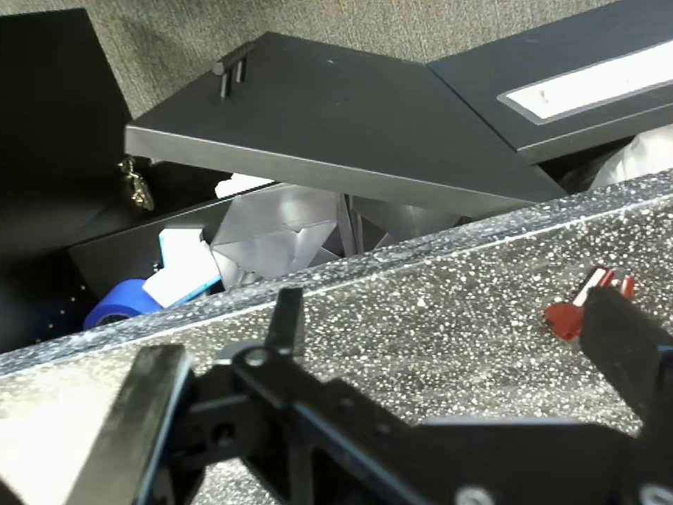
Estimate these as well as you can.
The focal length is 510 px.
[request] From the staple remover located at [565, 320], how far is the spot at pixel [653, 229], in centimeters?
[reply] 8.1cm
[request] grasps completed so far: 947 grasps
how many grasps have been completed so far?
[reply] 947 grasps
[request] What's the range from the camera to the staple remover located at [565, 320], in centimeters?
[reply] 34.7cm
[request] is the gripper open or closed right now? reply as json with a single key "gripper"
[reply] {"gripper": "open"}
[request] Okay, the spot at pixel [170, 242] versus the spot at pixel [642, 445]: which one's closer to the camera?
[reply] the spot at pixel [642, 445]
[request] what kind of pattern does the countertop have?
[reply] it's grey with lots of little white speckles all over.
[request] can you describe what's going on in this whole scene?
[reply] a black robot gripper is hanging over a stone-look counter, with a small red and silver item lying near one of its fingers. past the counter's edge there's a dark container with its lid partly raised, holding a blue roll, a white box and some clear plastic. grey carpet-like flooring shows at the top.
